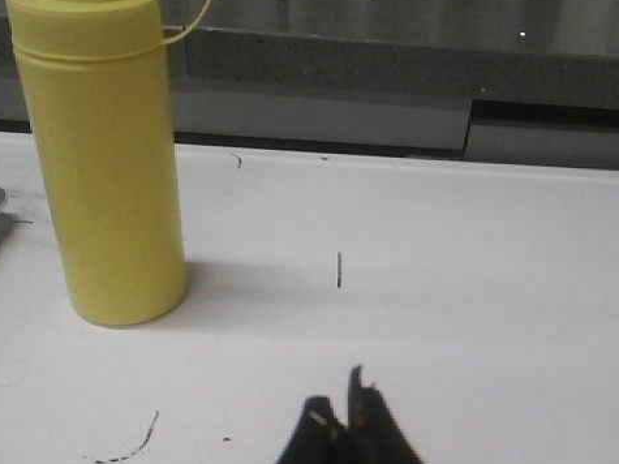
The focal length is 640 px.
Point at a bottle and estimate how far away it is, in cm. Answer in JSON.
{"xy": [90, 51], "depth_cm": 25.6}
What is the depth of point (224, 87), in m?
0.506
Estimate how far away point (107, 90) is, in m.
0.265
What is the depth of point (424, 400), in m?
0.316
